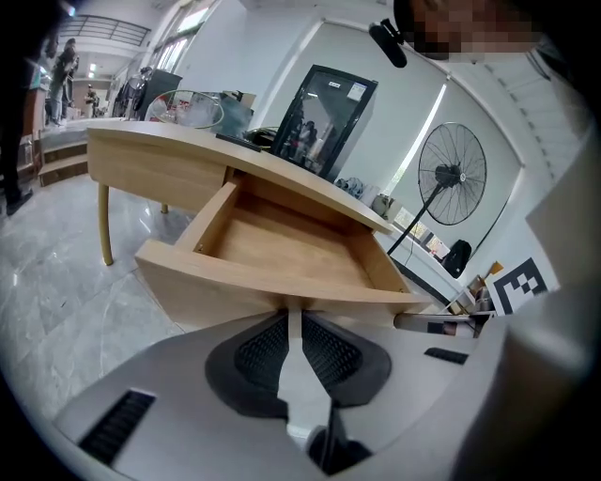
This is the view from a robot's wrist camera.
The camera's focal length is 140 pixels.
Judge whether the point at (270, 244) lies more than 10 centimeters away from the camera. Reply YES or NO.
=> YES
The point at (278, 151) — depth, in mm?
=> 732 millimeters
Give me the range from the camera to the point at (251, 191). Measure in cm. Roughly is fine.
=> 33 centimeters
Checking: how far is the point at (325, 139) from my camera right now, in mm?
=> 640 millimeters
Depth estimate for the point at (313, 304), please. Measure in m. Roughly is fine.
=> 0.10 meters
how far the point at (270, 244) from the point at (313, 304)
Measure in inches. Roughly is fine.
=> 5 inches
